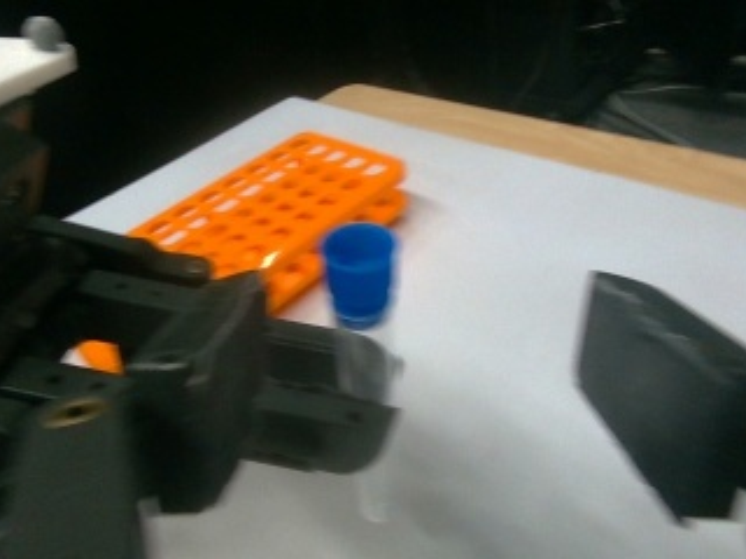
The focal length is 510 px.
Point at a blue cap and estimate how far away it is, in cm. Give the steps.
Location: (360, 243)
Opposite edges: (359, 224), (359, 327)
Size in pixels = 327 − 224 = 103 px
Physical size ≈ 2.1 cm
Distance = focal length × physical size / size in pixels = 510 × 2.1 / 103 = 10.4 cm
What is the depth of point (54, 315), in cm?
14.0
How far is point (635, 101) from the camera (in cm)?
174.0
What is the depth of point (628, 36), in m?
1.715
